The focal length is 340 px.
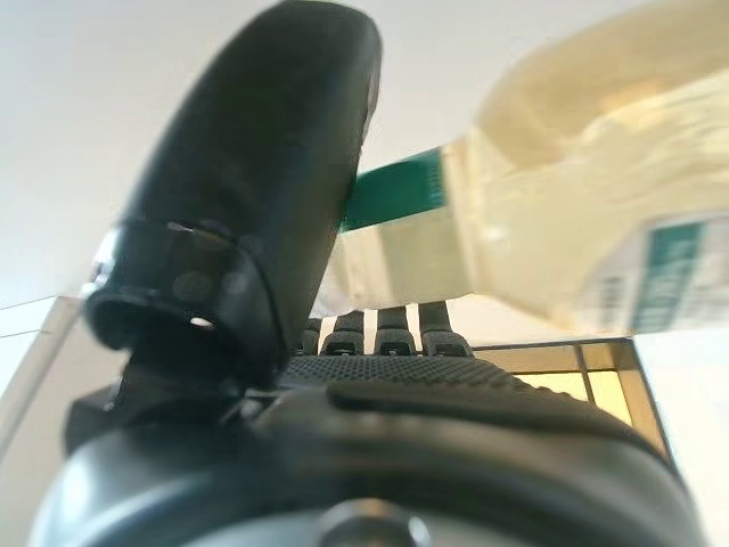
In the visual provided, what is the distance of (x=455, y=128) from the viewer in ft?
0.803

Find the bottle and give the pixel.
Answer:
(568, 217)

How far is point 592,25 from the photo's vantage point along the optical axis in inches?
7.29

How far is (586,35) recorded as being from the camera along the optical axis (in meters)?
0.188
